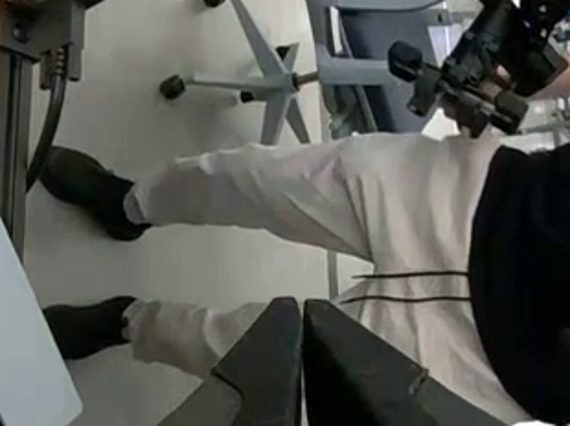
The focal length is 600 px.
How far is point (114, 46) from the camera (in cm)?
146.6
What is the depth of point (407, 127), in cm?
152.0
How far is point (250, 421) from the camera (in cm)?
6.2
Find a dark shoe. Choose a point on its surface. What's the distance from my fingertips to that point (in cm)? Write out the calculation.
Where the fingertips would meet: pixel (301, 324), depth ≈ 11.0 cm
Dark shoe: pixel (83, 325), depth ≈ 123.1 cm
Forward = object depth − fingertip depth = 123.1 − 11.0 = 112.1 cm
Right of the fingertips ≈ -34.6 cm
Down from the fingertips ≈ 19.9 cm
Straight-line distance = √(forward² + right² + down²) = √(112.1² + (-34.6)² + 19.9²) = 119.0 cm
